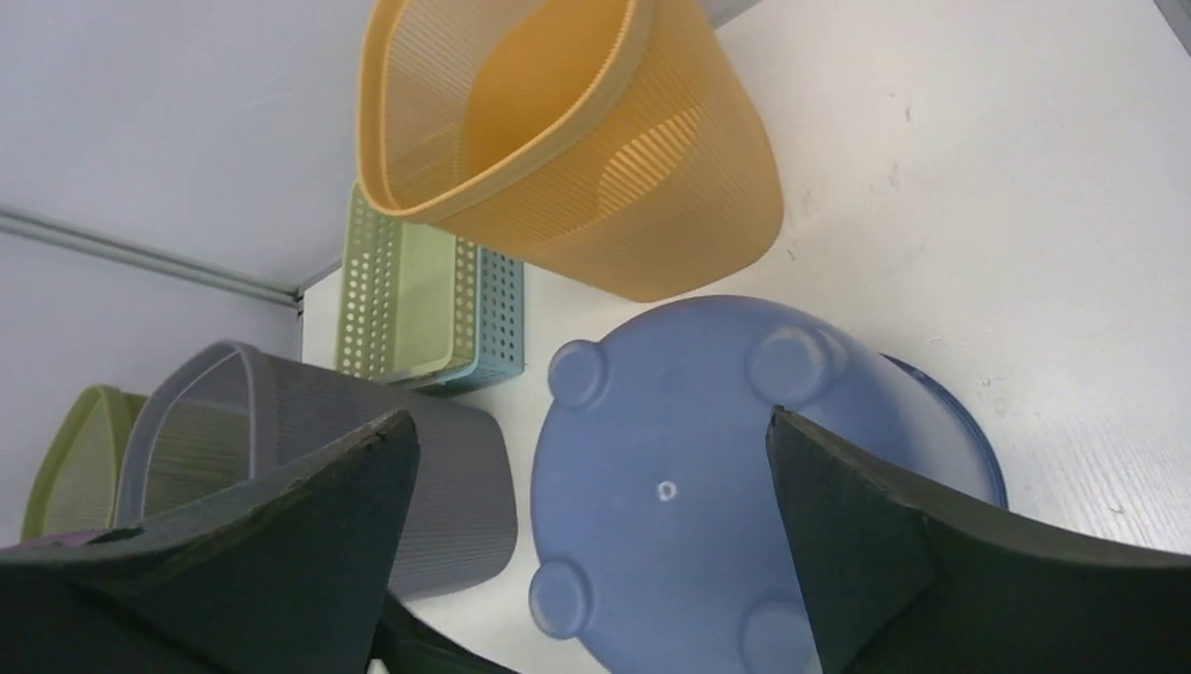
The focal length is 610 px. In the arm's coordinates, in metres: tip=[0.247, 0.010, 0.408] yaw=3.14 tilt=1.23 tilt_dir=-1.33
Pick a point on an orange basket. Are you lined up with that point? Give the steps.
Orange basket: pixel (563, 141)
Where the gripper would land if lowered vertically: (899, 480)
Offset right in the image ≈ -0.098 m
Offset up in the image ≈ 0.174 m
Image right, in the arm's axes = (cos(yaw), sin(yaw)) = (cos(3.14), sin(3.14)) = (-1.000, 0.002)
Image up, in the arm's axes = (-sin(yaw), cos(yaw)) = (-0.002, -1.000)
Move = offset right × image right + offset up × image up = -0.098 × (-1.000, 0.002) + 0.174 × (-0.002, -1.000) = (0.098, -0.174) m
Target = tip + move = (0.247, 0.010) + (0.098, -0.174) = (0.345, -0.164) m
Distance to move = √(0.098² + (-0.174)²) = 0.200 m
Lined up (within 0.02 m)? 0.200 ≥ 0.02, so no
